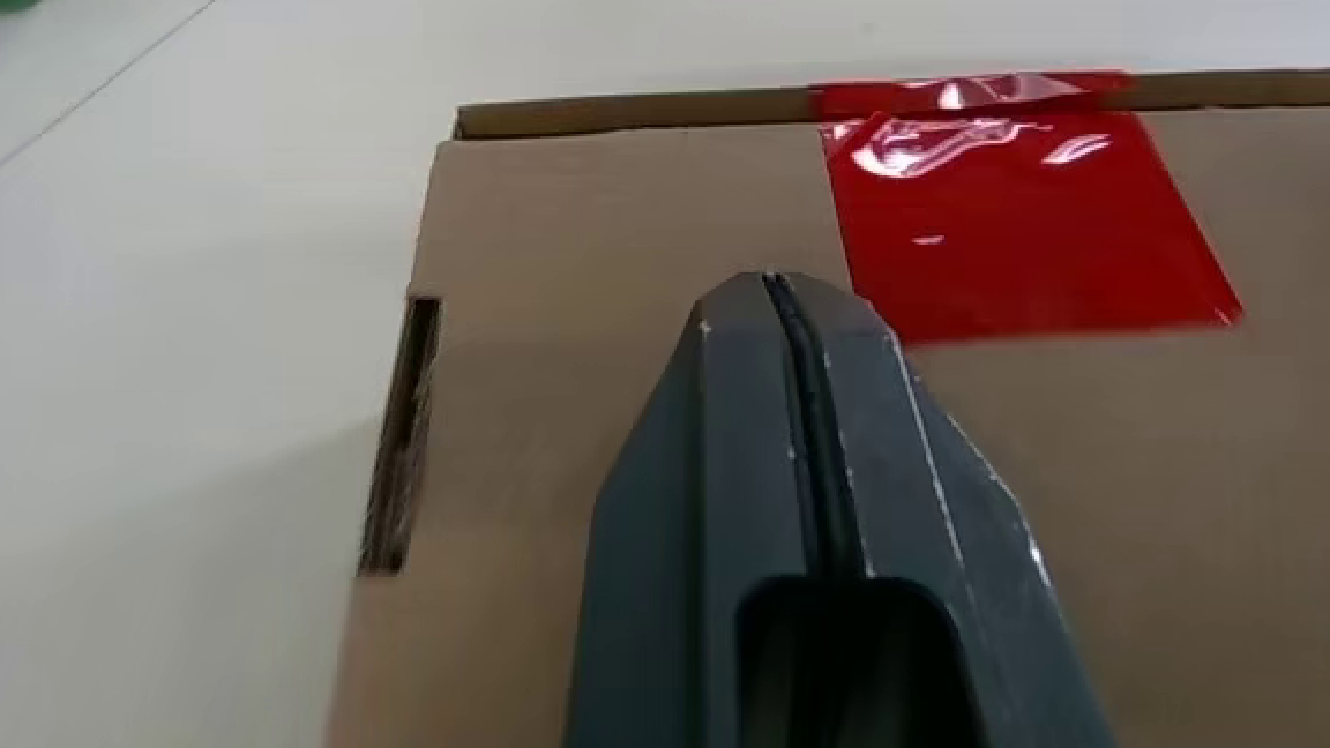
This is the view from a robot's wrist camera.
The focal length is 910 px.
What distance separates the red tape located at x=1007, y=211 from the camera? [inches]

4.5

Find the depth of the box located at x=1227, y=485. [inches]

3.6

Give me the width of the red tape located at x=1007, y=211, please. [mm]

44

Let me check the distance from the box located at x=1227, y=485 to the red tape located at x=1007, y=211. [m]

0.040

